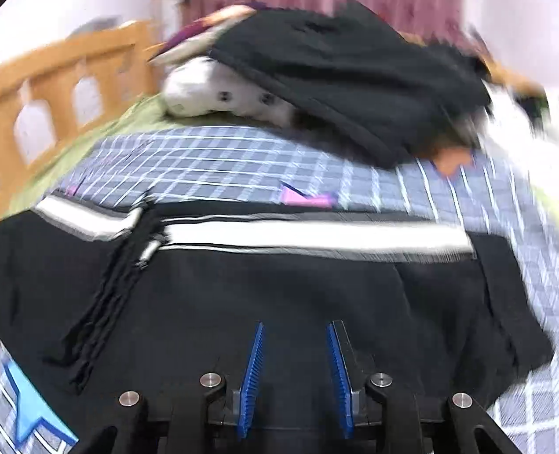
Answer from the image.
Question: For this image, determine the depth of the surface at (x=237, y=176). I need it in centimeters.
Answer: 40.6 centimeters

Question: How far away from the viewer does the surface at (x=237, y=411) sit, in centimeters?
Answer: 6.1 centimeters

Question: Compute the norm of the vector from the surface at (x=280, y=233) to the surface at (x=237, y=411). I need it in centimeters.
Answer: 21.5 centimeters

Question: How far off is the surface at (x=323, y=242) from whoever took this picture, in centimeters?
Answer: 25.3 centimeters

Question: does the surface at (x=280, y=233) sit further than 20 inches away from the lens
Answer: no

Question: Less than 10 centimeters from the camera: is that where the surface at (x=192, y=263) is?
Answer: no

